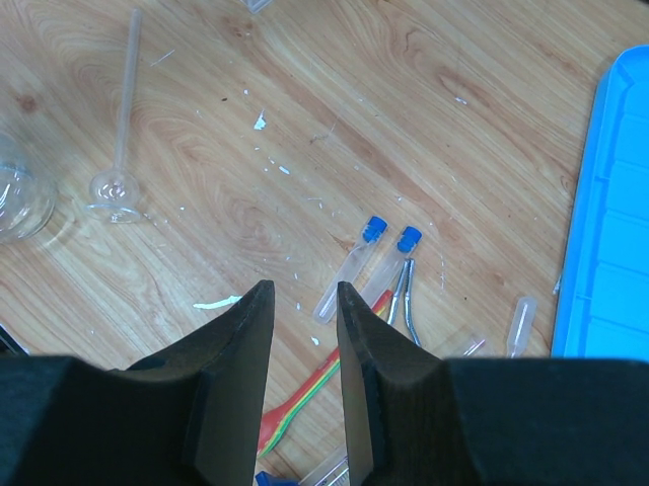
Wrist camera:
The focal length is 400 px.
**Question:** The test tube @ (x=375, y=228): still ahead of the fingertips after they advance 43 mm in the direction they face?
**Answer:** yes

**Question:** Which way to the test tube @ (x=375, y=228) from the tool tip, left or right?
**Answer:** right

